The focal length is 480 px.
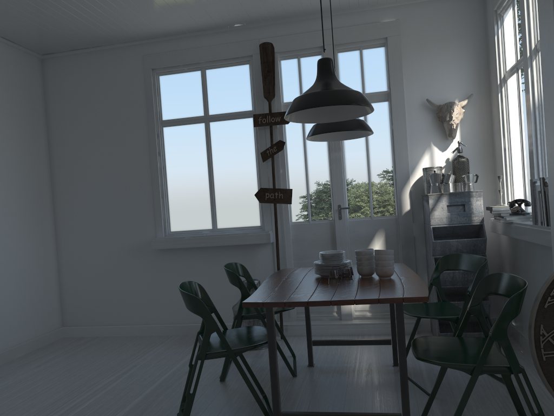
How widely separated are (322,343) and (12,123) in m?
4.37

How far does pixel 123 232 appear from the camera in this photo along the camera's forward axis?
6.08 meters

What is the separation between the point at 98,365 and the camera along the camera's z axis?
493 cm

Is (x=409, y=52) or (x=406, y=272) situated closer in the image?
(x=406, y=272)

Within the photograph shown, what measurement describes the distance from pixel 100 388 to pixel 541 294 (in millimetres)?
3600

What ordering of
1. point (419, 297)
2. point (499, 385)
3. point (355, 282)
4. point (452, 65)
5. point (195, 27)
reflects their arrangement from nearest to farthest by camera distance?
point (419, 297), point (355, 282), point (499, 385), point (452, 65), point (195, 27)

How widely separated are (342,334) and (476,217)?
1.94 meters

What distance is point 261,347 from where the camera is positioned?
5.10 m

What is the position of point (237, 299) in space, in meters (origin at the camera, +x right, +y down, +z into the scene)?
(-0.48, 1.00, 5.82)

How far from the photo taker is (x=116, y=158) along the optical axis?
607 cm

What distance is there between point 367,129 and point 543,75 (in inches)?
61.9

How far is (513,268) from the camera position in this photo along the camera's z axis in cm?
479

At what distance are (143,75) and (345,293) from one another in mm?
4258

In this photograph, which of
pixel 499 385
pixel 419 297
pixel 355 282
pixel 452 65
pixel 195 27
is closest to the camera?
pixel 419 297

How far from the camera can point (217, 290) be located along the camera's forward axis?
5.86 metres

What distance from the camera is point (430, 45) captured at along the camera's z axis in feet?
17.4

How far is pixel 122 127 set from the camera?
6.04m

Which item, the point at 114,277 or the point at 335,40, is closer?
the point at 335,40

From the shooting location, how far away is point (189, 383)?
3096 millimetres

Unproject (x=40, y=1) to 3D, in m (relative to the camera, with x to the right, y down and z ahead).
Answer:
(-2.32, -2.11, 4.71)

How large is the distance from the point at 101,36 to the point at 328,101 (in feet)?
12.4

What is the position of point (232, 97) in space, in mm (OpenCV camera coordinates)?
(-534, -1446, 5811)

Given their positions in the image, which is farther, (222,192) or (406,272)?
(222,192)
